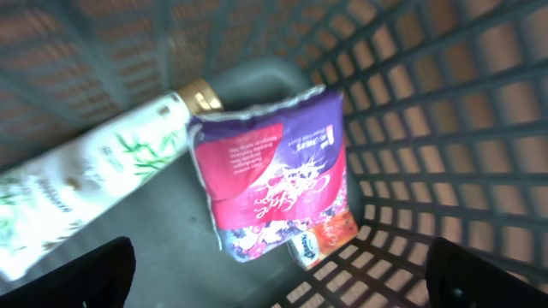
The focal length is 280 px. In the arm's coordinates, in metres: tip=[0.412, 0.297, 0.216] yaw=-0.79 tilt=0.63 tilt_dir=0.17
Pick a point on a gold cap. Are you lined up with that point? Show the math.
Gold cap: pixel (199, 95)
Going straight down, the gripper lands at: (209, 205)
Gap right in the image ≈ -0.007 m
Gap up in the image ≈ 0.088 m
Image right, in the arm's axes = (cos(yaw), sin(yaw)) = (cos(-0.79), sin(-0.79)) = (0.704, -0.710)
Image up, in the arm's axes = (-sin(yaw), cos(yaw)) = (0.710, 0.704)
Move = gap right * image right + gap up * image up = -0.007 * (0.704, -0.710) + 0.088 * (0.710, 0.704) = (0.058, 0.067) m
Target = tip + move = (0.412, 0.297) + (0.058, 0.067) = (0.470, 0.364) m
Length of the move = sqrt(0.058^2 + 0.067^2) = 0.089 m
Lined up (within 0.02 m)? 0.089 >= 0.02, so no
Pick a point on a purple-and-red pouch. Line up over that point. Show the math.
Purple-and-red pouch: pixel (269, 155)
Going straight down, the gripper lands at: (209, 205)
Gap right in the image ≈ 0.041 m
Gap up in the image ≈ 0.038 m
Image right, in the arm's axes = (cos(yaw), sin(yaw)) = (cos(-0.79), sin(-0.79)) = (0.704, -0.710)
Image up, in the arm's axes = (-sin(yaw), cos(yaw)) = (0.710, 0.704)
Move = gap right * image right + gap up * image up = 0.041 * (0.704, -0.710) + 0.038 * (0.710, 0.704) = (0.056, -0.002) m
Target = tip + move = (0.412, 0.297) + (0.056, -0.002) = (0.468, 0.295) m
Length of the move = sqrt(0.056^2 + (-0.002)^2) = 0.056 m
Lined up before the move (within 0.02 m)? 0.056 >= 0.02, so no
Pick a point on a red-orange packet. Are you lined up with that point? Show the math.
Red-orange packet: pixel (314, 244)
Going straight down, the gripper lands at: (209, 205)
Gap right in the image ≈ 0.112 m
Gap up in the image ≈ -0.049 m
Image right, in the arm's axes = (cos(yaw), sin(yaw)) = (cos(-0.79), sin(-0.79)) = (0.704, -0.710)
Image up, in the arm's axes = (-sin(yaw), cos(yaw)) = (0.710, 0.704)
Move = gap right * image right + gap up * image up = 0.112 * (0.704, -0.710) + (-0.049) * (0.710, 0.704) = (0.044, -0.114) m
Target = tip + move = (0.412, 0.297) + (0.044, -0.114) = (0.456, 0.183) m
Length of the move = sqrt(0.044^2 + (-0.114)^2) = 0.122 m
Lined up (within 0.02 m)? 0.122 >= 0.02, so no
